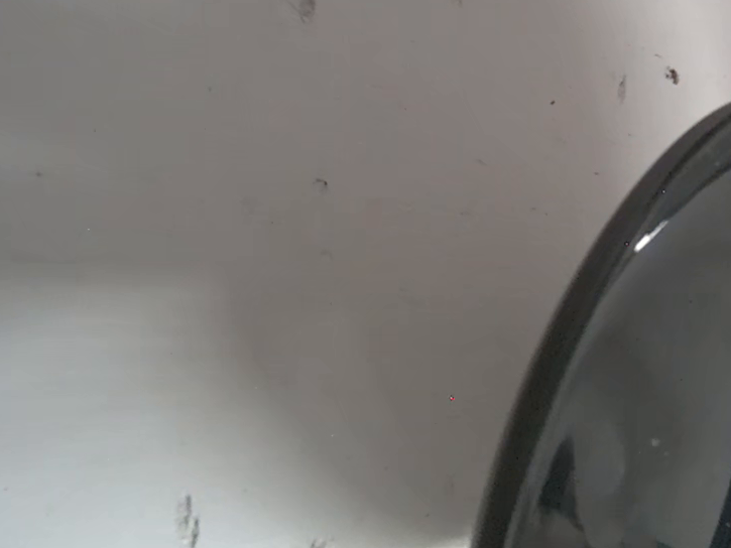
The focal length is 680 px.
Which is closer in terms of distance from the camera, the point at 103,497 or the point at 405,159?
the point at 103,497

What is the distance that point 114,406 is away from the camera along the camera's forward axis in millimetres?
140

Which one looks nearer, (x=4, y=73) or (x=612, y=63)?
(x=4, y=73)

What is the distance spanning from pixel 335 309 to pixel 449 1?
0.07m

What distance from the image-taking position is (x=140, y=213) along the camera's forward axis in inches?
5.45

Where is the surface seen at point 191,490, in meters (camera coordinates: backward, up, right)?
(-0.149, -0.041, -0.035)

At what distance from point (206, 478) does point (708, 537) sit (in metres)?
0.12

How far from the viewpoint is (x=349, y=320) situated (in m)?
0.16

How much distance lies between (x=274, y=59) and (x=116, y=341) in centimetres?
6.2

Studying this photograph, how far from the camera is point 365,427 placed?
0.543ft

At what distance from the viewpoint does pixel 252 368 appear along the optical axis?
5.97 inches

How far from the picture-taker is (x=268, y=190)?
0.15 metres

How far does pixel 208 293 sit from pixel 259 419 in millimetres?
28

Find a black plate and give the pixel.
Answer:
(678, 432)

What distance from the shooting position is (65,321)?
13.5 centimetres

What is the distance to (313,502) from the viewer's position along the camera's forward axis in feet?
0.53

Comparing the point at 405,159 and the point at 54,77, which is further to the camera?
the point at 405,159

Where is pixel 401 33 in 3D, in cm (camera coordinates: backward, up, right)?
(-15.9, 5.3, 0.9)
